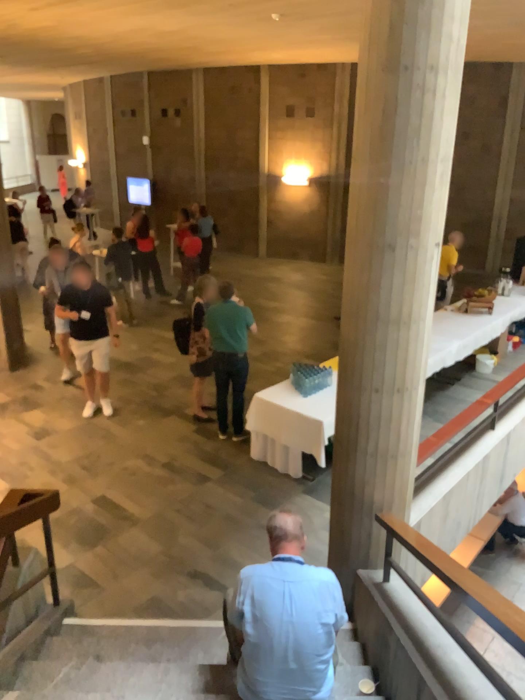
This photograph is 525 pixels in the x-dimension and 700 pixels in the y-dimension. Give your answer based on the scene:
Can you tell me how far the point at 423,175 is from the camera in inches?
121

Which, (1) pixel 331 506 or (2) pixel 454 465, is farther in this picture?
(2) pixel 454 465

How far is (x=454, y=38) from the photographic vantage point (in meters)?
2.94

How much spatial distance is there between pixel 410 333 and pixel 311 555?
223 centimetres

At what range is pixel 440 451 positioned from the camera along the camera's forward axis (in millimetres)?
4727

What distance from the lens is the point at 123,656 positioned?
3.37 metres

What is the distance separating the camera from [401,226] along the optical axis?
3127mm

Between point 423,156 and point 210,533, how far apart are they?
3.48m

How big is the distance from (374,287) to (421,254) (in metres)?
0.31

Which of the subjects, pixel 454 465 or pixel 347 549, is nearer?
pixel 347 549

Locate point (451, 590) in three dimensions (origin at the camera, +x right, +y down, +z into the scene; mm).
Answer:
(759, 993, 2346)

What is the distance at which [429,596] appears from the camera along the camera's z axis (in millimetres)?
2461

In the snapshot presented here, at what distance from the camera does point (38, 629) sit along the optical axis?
3547mm

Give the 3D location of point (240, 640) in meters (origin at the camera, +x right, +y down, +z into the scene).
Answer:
(-0.11, 1.55, 3.05)

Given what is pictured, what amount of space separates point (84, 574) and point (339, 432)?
2297mm

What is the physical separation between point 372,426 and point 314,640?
130cm

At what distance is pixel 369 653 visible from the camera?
3275 mm

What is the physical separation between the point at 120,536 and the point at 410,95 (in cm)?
399

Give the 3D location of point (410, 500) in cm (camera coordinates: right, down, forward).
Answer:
(114, 122, 452)

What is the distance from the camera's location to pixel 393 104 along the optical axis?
2916 millimetres
